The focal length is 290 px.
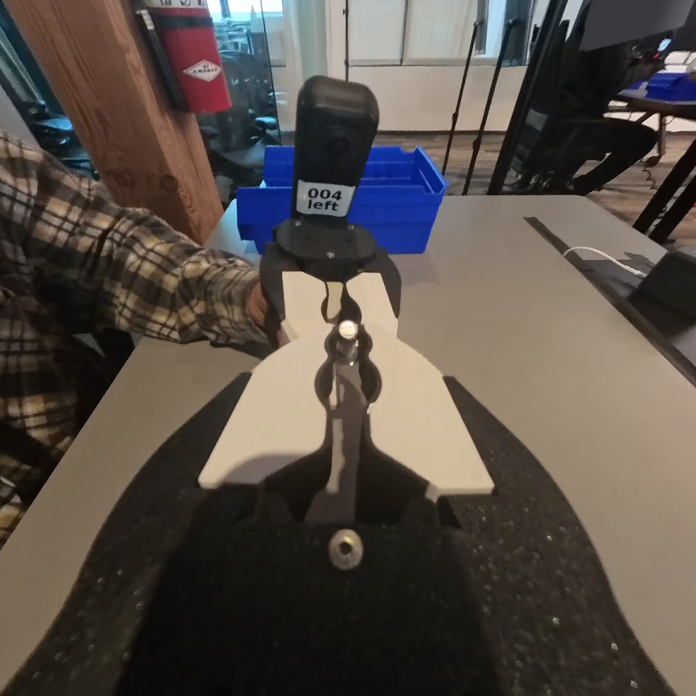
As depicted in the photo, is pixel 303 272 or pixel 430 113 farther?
pixel 430 113

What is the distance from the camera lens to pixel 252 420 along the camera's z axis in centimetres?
7.8

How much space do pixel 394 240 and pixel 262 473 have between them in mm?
436

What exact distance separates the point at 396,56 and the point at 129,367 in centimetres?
520.2

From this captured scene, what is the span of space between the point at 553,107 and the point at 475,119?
10.573 ft

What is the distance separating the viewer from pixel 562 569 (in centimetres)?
5.1

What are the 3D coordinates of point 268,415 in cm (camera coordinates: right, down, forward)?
(-2.2, 1.8, 7.9)

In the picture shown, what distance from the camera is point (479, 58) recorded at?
380.6 cm

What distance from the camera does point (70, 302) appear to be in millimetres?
340

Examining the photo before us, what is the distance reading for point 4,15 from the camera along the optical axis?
242.6 centimetres

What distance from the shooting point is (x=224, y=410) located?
0.264 feet

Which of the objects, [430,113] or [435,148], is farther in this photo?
[430,113]

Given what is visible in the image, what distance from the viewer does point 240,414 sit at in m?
0.079

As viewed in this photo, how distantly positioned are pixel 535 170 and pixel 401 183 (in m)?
1.925

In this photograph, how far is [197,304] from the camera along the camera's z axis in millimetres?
299

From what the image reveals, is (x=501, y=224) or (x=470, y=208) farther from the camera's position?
(x=470, y=208)

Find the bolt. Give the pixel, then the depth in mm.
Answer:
(348, 348), 143 mm

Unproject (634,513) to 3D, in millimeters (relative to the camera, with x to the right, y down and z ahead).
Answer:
(208, 120, 212)
